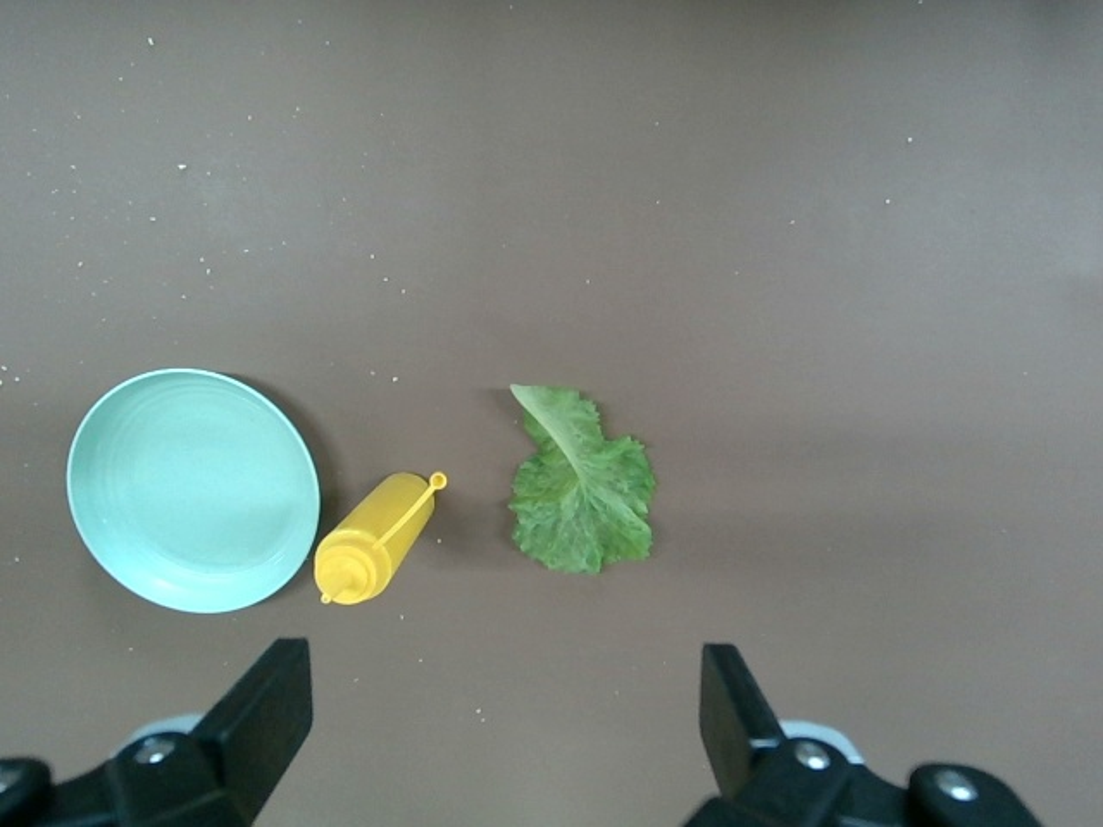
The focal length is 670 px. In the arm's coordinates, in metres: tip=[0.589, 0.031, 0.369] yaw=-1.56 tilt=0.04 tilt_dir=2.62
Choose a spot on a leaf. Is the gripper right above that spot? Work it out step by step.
Leaf: at (583, 490)
Spot straight below the gripper: (545, 431)
Error right in the image ≈ 0.028 m
Error up in the image ≈ -0.049 m
Image right, in the arm's axes = (cos(yaw), sin(yaw)) = (cos(-1.56), sin(-1.56)) = (0.011, -1.000)
Image up, in the arm's axes = (-sin(yaw), cos(yaw)) = (1.000, 0.011)
Move = error right × image right + error up × image up = 0.028 × (0.011, -1.000) + (-0.049) × (1.000, 0.011) = (-0.049, -0.029) m
Goal = tip + move = (0.589, 0.031) + (-0.049, -0.029) = (0.540, 0.002) m
Distance to move = √((-0.049)² + (-0.029)²) = 0.057 m
Lined up (within 0.02 m)? 0.057 ≥ 0.02, so no
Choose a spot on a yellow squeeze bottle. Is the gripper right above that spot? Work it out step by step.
Yellow squeeze bottle: at (357, 559)
Spot straight below the gripper: (545, 431)
Error right in the image ≈ -0.109 m
Error up in the image ≈ -0.056 m
Image right, in the arm's axes = (cos(yaw), sin(yaw)) = (cos(-1.56), sin(-1.56)) = (0.011, -1.000)
Image up, in the arm's axes = (-sin(yaw), cos(yaw)) = (1.000, 0.011)
Move = error right × image right + error up × image up = -0.109 × (0.011, -1.000) + (-0.056) × (1.000, 0.011) = (-0.057, 0.108) m
Goal = tip + move = (0.589, 0.031) + (-0.057, 0.108) = (0.532, 0.139) m
Distance to move = √((-0.057)² + 0.108²) = 0.122 m
Lined up (within 0.02 m)? 0.122 ≥ 0.02, so no
